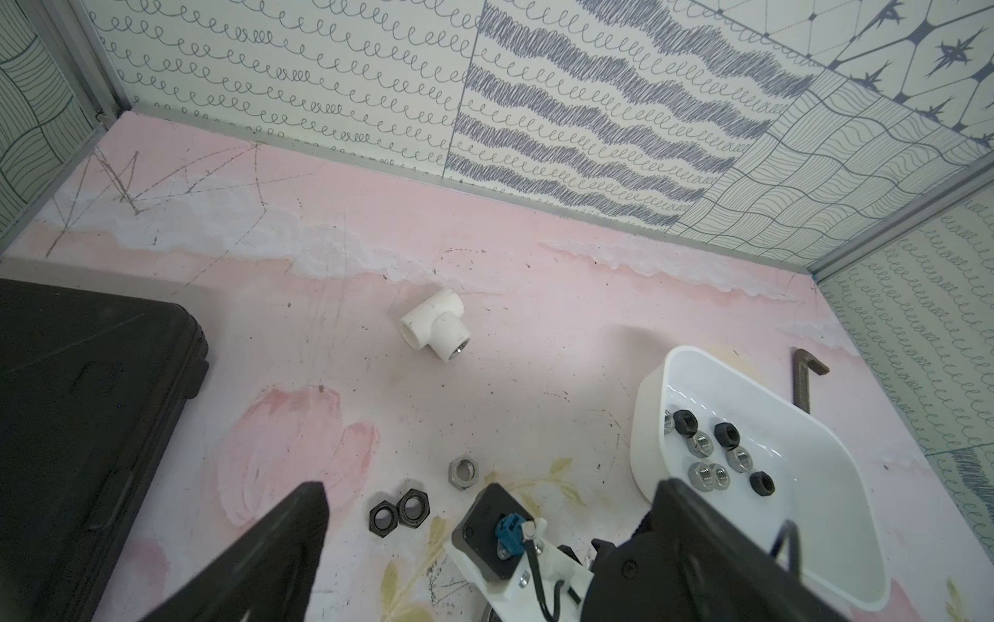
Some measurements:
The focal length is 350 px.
What are the camera-frame x, y, z coordinates of the white T-shaped fitting, in cm? The axes are x right, y down, z forward.
Answer: (-5.6, 2.1, 33.3)
Roughly where is the silver nut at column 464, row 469 relative to the camera, in cm? Use x right, y down, z forward for the axes and give x, y, z.
Answer: (-2.4, 13.5, 30.1)
